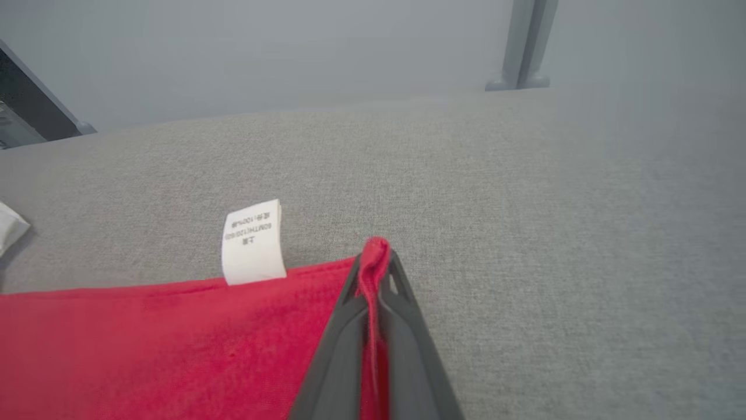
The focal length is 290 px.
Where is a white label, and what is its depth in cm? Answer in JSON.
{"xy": [252, 251], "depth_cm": 11.7}
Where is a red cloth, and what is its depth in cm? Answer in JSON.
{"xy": [97, 346], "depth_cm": 13.2}
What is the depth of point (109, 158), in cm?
27.0
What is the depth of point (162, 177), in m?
0.23
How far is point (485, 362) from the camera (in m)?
0.12
